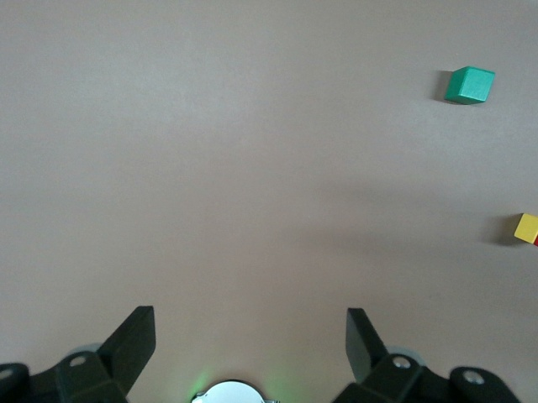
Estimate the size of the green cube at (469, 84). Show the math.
Actual span ≈ 6.0 cm
Opposite edges: (465, 103), (474, 67)
Apparent span = sqrt((474 - 465)^2 + (103 - 67)^2) = 37 px
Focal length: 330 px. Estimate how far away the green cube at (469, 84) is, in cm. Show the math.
Distance from the camera = focal length * actual span / apparent span = 330 * 6.0 / 37 = 53.5 cm
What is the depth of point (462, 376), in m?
0.10
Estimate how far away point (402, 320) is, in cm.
68.9
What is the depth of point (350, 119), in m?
0.61
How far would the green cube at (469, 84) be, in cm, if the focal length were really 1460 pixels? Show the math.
Distance from the camera = focal length * actual span / apparent span = 1460 * 6.0 / 37 = 236.8 cm
